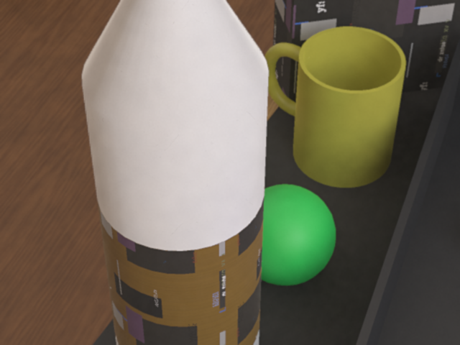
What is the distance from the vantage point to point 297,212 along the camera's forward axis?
0.645 metres

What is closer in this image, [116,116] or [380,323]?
[116,116]

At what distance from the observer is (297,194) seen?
2.150ft

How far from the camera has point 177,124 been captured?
44.8 centimetres

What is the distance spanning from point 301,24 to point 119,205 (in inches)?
12.06

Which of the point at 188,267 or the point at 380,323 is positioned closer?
the point at 188,267

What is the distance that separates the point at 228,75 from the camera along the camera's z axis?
451 millimetres

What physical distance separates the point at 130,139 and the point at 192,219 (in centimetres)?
5.6

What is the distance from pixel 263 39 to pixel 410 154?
4.822 feet

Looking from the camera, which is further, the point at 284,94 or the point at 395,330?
the point at 284,94

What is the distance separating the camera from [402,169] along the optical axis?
0.764m

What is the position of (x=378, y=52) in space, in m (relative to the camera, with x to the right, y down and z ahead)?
(0.108, -0.088, 0.741)

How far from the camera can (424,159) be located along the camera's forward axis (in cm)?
66.5

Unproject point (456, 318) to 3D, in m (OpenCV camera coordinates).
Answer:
(0.147, 0.095, 0.663)

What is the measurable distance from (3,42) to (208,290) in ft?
5.842

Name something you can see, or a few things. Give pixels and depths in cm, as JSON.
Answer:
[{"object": "mug", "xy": [341, 118], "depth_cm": 70.4}]

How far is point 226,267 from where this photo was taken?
524mm

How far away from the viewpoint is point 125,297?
551 millimetres
